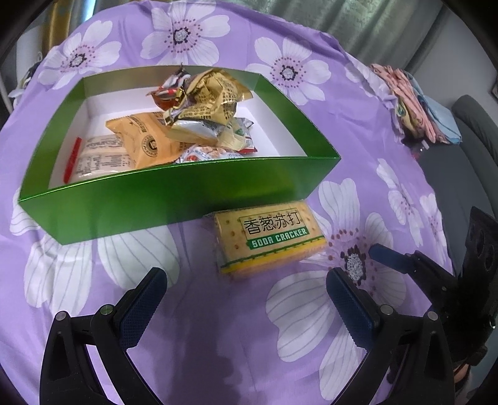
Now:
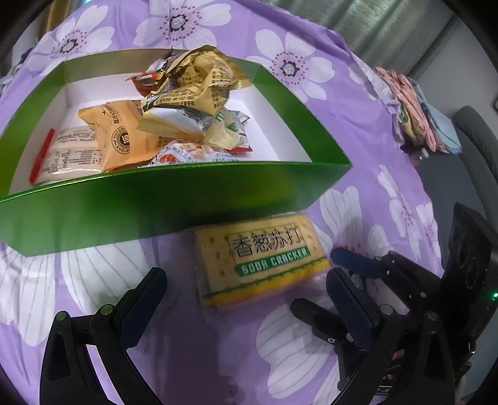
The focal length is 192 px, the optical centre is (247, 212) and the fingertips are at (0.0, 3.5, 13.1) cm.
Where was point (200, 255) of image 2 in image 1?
[218, 234]
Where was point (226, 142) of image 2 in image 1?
[235, 145]
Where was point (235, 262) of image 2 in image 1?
[246, 238]
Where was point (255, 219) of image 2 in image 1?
[262, 205]
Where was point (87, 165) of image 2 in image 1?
[118, 167]
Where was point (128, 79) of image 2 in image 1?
[148, 94]
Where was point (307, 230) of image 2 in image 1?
[305, 214]
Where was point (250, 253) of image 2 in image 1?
[258, 231]
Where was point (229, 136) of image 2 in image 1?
[237, 140]
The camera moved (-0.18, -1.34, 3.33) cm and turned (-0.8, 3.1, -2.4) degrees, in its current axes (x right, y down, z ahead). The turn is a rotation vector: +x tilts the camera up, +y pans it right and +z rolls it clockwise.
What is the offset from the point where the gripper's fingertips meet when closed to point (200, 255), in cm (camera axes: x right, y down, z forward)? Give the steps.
Match in image 1: (218, 234)
Lens distortion: too large to triangulate
Depth ≈ 11.6 cm
Right of the camera = (x - centre x) × depth / focal length = (200 - 247) × 11.6 / 192 = -2.8 cm
Down from the camera = (y - centre y) × depth / focal length = (255 - 212) × 11.6 / 192 = 2.6 cm
From the fingertips = (right, down, depth) - fingertips = (-2.8, 2.6, 11.6) - (0.0, 3.5, 13.1) = (-2.8, -0.9, -1.5) cm
Would the fingertips close on that exact spot? maybe
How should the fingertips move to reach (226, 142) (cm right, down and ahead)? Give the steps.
Match in image 1: (235, 145)
Lens distortion: small
Without the rotation = (235, 145) rotated by (0.8, -3.1, 2.4) degrees = (227, 141)
Parallax in x = 227 - 226 = 1 px, too small to triangulate
Depth ≈ 13.3 cm
Right of the camera ≈ -1.5 cm
Down from the camera ≈ -5.1 cm
From the fingertips = (right, down, depth) - fingertips = (-1.5, -5.1, 13.3) - (0.0, 3.5, 13.1) = (-1.5, -8.6, 0.2) cm
Would the fingertips close on that exact spot? no
